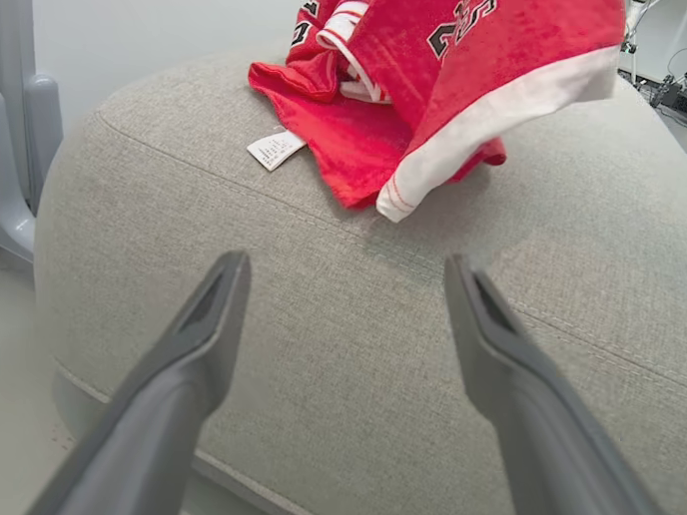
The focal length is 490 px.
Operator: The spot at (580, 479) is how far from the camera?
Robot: It's roughly 6.0 centimeters from the lens.
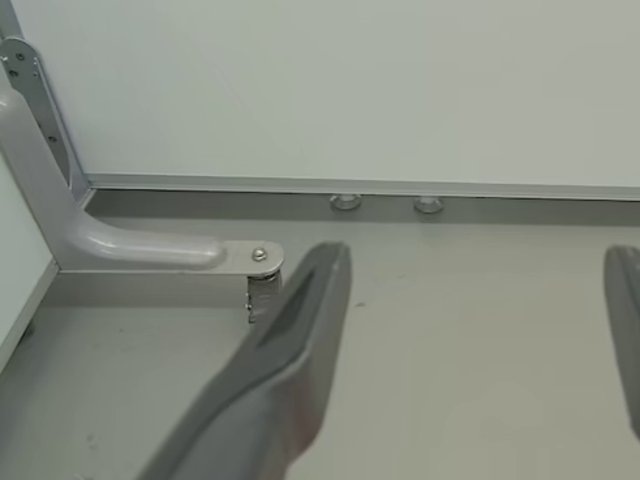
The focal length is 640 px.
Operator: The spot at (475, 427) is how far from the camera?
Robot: It's roughly 57.5 centimeters from the lens.
